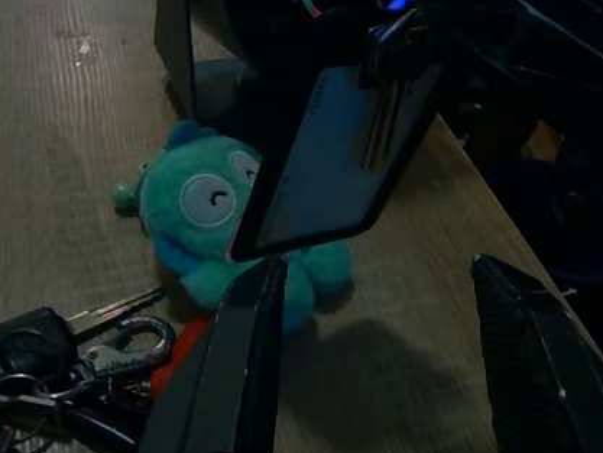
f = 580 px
I want to know how far the teal plush keychain toy seen at column 220, row 216 is from the dark flat card seen at column 327, row 155.
=> 74 millimeters
For this image, is the camera closer to the teal plush keychain toy seen at column 220, row 216 or not, when compared with the dark flat card seen at column 327, row 155? Answer yes or no.
=> no
Give me the depth of the spot at column 571, row 407.
=> 70 millimeters
Please compare the spot at column 574, row 417 and the spot at column 346, row 333 and say which is nearer to the camera.
=> the spot at column 574, row 417
what is distance of the spot at column 328, row 337 to the camera
=> 270 millimeters
Please report the distance between the lens and the spot at column 453, row 223.
=> 336 millimeters
What's the depth to the spot at column 265, row 238?
=> 221 millimeters
From this vantage point, how far off is the spot at column 266, row 348?
=> 88 millimeters
